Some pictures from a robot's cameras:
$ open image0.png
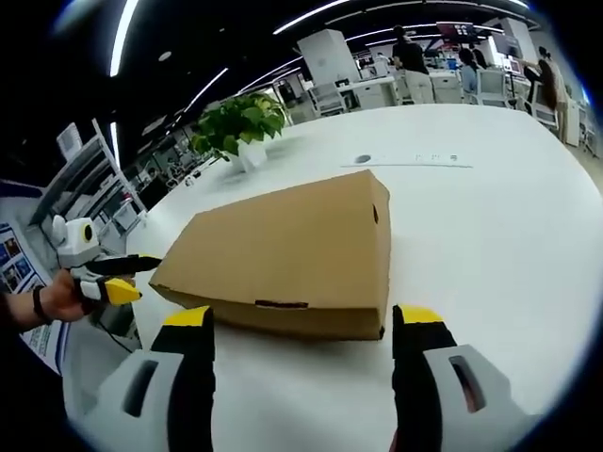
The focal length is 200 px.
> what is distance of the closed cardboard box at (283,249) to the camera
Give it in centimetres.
15.9 centimetres
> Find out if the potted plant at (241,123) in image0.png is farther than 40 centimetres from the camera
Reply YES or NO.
YES
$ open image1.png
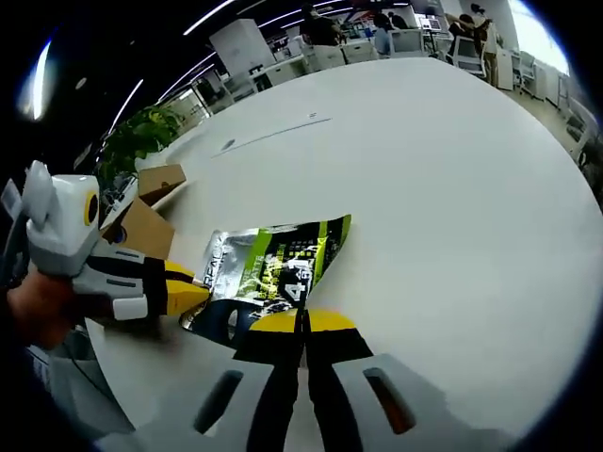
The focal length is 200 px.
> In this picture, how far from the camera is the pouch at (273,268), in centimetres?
16.3 centimetres
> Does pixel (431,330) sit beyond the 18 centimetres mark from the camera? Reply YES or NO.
NO
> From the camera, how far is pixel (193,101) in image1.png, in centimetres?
434.2 centimetres
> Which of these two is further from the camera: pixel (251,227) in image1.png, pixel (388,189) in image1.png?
pixel (251,227) in image1.png
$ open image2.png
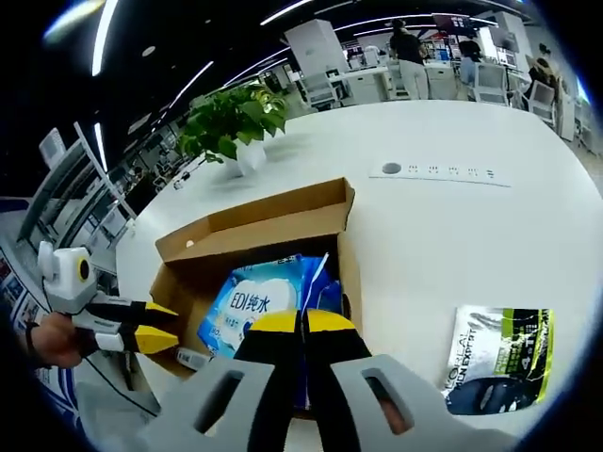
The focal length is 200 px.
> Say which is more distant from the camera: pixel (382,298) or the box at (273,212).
the box at (273,212)
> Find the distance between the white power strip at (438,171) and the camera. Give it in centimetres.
30.1 centimetres
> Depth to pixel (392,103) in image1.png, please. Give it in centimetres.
28.0 centimetres
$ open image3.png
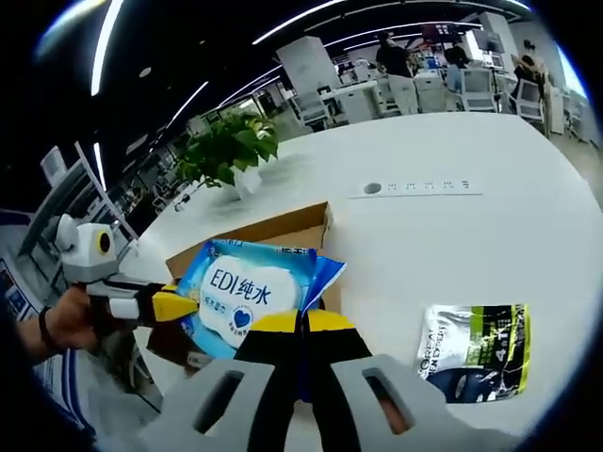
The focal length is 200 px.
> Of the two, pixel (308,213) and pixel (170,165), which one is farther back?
pixel (170,165)
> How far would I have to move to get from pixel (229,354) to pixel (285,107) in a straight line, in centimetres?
538.0 centimetres
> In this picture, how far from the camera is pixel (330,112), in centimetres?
288.5 centimetres
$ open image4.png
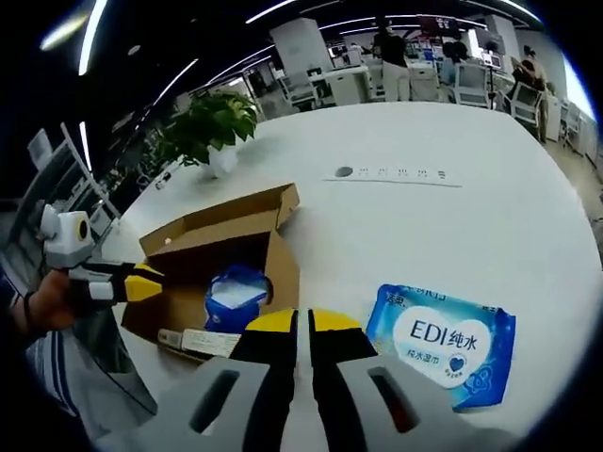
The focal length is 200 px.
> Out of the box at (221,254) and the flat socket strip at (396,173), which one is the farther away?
the flat socket strip
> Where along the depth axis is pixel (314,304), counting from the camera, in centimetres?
24.1 centimetres
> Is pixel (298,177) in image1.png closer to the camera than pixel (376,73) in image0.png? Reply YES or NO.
YES
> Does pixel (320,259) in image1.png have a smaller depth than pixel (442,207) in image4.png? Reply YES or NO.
YES
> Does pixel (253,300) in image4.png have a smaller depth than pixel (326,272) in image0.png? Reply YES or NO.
NO
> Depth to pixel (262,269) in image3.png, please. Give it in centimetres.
14.8 centimetres
